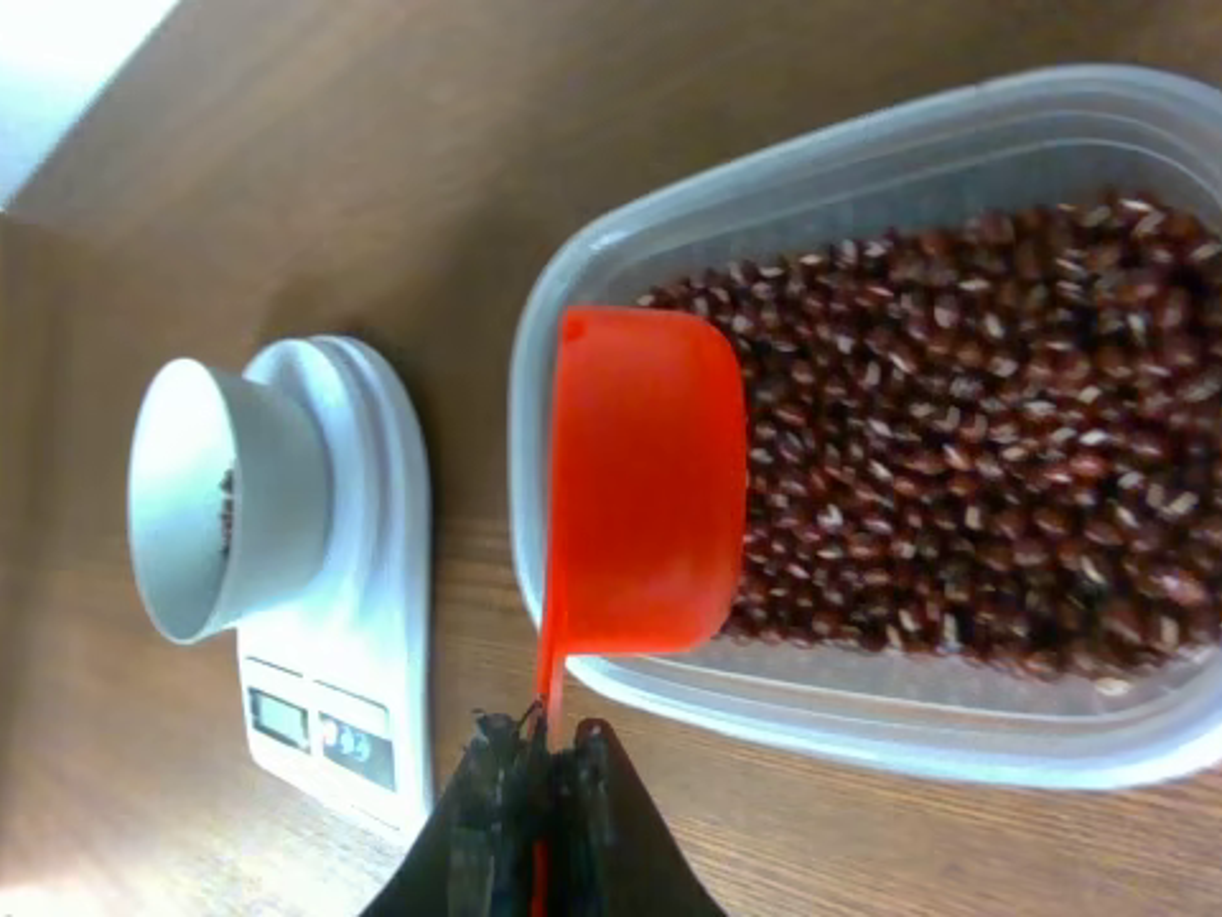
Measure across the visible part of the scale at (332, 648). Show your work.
Actual span ≈ 22.0 cm
Edge pixels: (331, 337), (335, 806)
Span in pixels = √((335 − 331)² + (806 − 337)²) = 469 px
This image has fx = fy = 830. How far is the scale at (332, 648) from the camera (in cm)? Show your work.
Distance from the camera = focal length × actual span / span in pixels = 830 × 22.0 / 469 = 38.9 cm
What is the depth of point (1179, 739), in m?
0.119
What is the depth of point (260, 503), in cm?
31.7
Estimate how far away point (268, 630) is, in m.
0.420
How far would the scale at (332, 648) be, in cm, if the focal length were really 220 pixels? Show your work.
Distance from the camera = focal length × actual span / span in pixels = 220 × 22.0 / 469 = 10.3 cm
